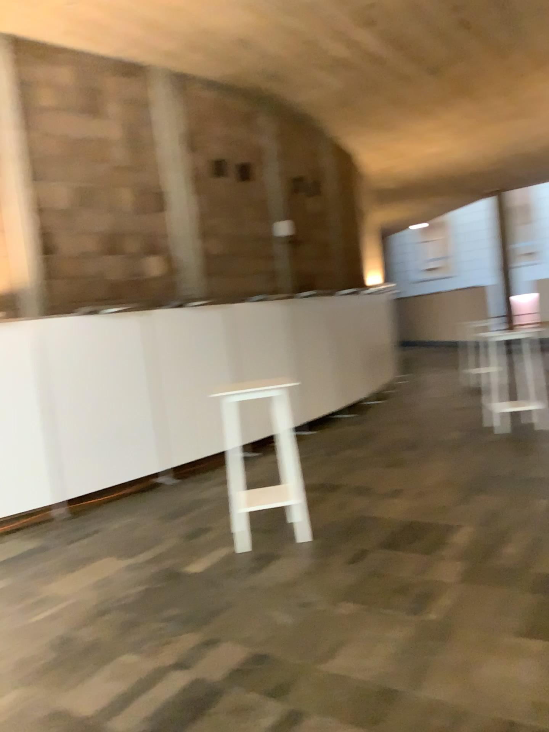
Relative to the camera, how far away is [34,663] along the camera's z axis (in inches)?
123

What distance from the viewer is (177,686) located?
2779mm

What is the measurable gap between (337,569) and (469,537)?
95cm

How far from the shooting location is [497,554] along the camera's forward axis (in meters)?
3.76

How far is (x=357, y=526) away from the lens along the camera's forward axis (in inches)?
176

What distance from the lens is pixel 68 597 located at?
3.88m

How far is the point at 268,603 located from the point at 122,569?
1285 mm

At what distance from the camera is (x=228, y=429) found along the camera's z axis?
423cm

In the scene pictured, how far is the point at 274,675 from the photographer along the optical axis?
277cm

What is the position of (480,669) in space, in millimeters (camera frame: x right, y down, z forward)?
(902, 1355, 2631)

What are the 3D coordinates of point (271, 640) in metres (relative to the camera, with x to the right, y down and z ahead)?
(-0.01, 1.43, 3.06)

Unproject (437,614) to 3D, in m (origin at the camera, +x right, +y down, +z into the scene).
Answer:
(0.85, 1.33, 3.12)

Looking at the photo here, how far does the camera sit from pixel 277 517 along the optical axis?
16.1 feet

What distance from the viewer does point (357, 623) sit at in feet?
10.3
